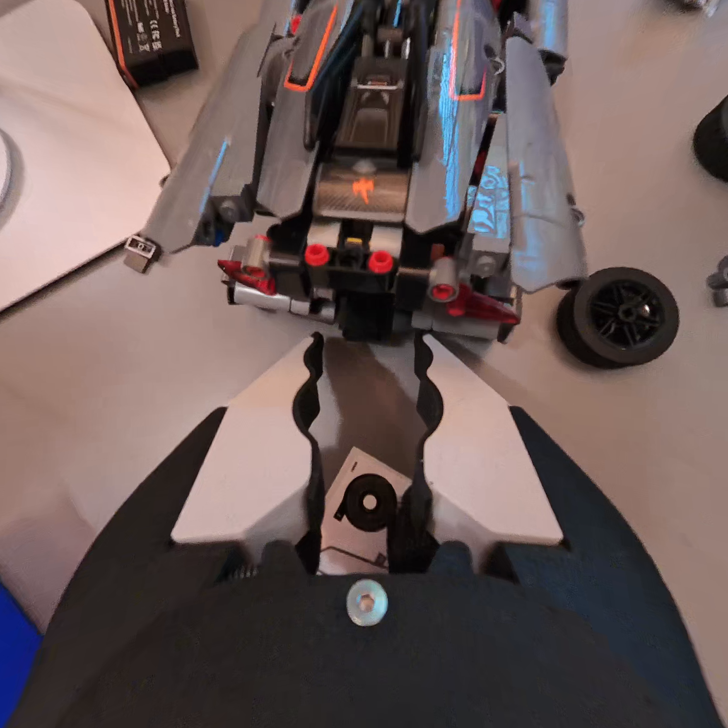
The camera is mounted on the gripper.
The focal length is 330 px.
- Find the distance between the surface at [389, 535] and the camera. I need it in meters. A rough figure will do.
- 0.14m.
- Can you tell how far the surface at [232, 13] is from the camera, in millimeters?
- 197mm.
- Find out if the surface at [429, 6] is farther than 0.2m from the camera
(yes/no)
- No.
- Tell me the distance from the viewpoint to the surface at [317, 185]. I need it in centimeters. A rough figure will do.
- 9cm.
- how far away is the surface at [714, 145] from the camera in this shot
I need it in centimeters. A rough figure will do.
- 15cm.
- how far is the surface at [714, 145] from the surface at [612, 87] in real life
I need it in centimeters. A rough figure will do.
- 6cm.
